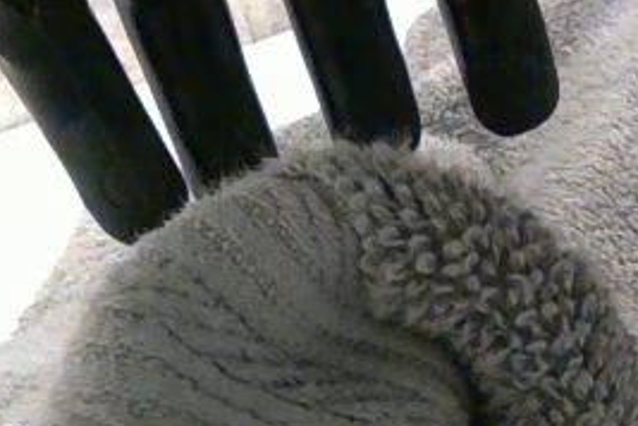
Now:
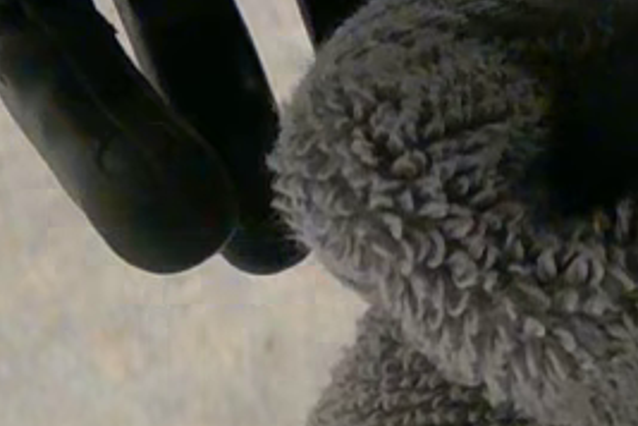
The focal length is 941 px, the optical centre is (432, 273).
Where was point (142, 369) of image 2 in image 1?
out of view
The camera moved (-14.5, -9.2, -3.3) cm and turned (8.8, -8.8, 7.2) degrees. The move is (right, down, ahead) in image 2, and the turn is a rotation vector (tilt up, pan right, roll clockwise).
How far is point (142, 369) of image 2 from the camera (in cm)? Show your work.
Same point in image 1: out of view, so can't triangulate
Depth by eye ≈ 68.4 cm
